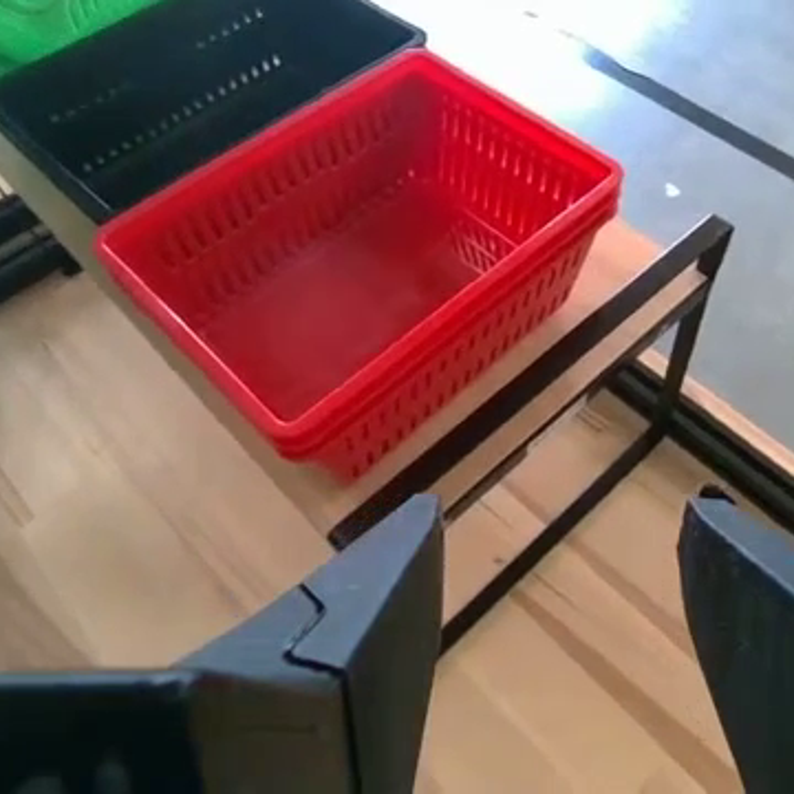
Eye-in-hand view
Prompt: Which side would I find the red basket at (345, 263) on relative to my fingers, left or right? Answer in a sentence.
Response: To center on the red basket at (345, 263), the arm must translate left.

Prompt: How far ahead along the tool axis is the black basket at (120, 111) from the TCP? Answer in a sentence.
Response: The approach depth from the fingertips to the black basket at (120, 111) is about 26.9 centimetres.

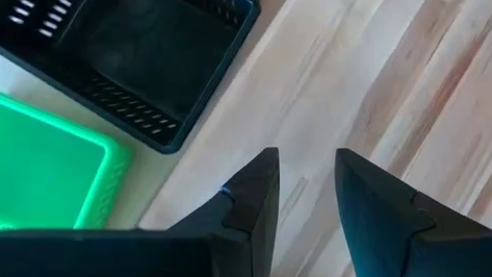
Prompt: Which side would I find the black basket at (107, 16) on relative to my fingers, left or right? Answer in a sentence.
Response: To center on the black basket at (107, 16), the arm must translate left.

Prompt: How far ahead along the tool axis is the black basket at (107, 16) from the TCP? Answer in a sentence.
Response: The approach depth from the fingertips to the black basket at (107, 16) is about 18.5 centimetres.

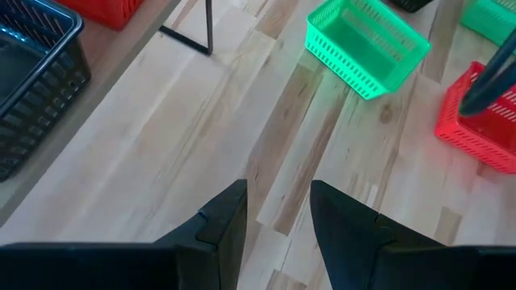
Prompt: Which side would I find the red basket at (111, 12) on relative to my fingers, left or right? Answer in a sentence.
Response: To center on the red basket at (111, 12), the arm must translate left.

Prompt: How far ahead along the tool axis is the bright green basket at (364, 43) from the TCP? Answer in a sentence.
Response: The approach depth from the fingertips to the bright green basket at (364, 43) is about 36.2 centimetres.

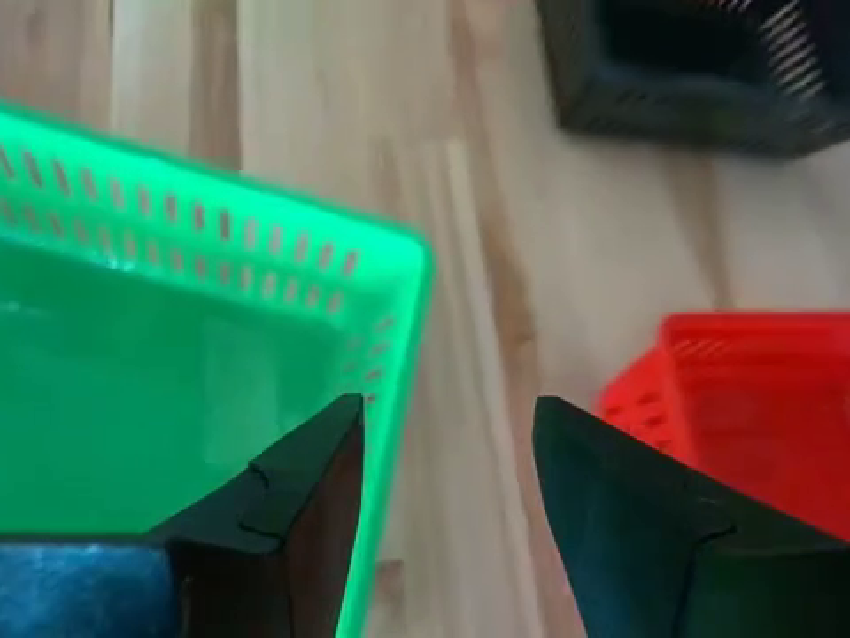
Prompt: Which side would I find the red basket at (806, 406) on relative to my fingers, left or right? Answer in a sentence.
Response: To center on the red basket at (806, 406), the arm must translate right.

Prompt: How far ahead along the tool axis is the green basket at (114, 309) from the TCP? Answer in a sentence.
Response: The approach depth from the fingertips to the green basket at (114, 309) is about 7.5 centimetres.

